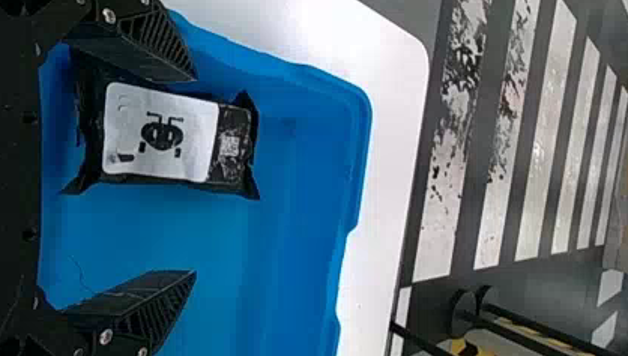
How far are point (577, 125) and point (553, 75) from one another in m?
0.960

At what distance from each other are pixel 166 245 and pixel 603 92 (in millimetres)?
5100

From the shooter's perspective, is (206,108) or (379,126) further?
(379,126)

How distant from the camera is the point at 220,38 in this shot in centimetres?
20.3

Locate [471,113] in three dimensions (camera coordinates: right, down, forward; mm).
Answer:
(972, -401, 2003)

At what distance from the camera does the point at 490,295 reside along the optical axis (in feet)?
8.014

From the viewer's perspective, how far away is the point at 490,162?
2.236 metres

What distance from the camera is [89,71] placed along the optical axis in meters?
0.188

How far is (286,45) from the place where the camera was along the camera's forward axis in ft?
1.000

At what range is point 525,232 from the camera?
2.786 metres

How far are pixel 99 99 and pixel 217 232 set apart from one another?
14.2cm

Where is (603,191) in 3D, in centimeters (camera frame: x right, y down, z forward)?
(390.2, 18.2, 434.5)

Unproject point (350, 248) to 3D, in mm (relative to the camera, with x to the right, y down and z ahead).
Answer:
(44, 84, 388)

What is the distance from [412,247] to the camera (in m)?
1.785

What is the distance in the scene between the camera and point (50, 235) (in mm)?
209

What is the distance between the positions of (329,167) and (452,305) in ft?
7.250

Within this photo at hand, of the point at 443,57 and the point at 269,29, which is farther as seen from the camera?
the point at 443,57

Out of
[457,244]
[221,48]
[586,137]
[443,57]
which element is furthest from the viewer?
[586,137]

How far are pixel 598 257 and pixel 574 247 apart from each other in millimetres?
1327

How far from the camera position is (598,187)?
4167mm

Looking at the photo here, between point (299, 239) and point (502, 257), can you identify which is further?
point (502, 257)

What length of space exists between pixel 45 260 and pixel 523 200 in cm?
312.2

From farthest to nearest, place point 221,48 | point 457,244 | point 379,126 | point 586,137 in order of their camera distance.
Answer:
point 586,137 > point 457,244 > point 379,126 > point 221,48
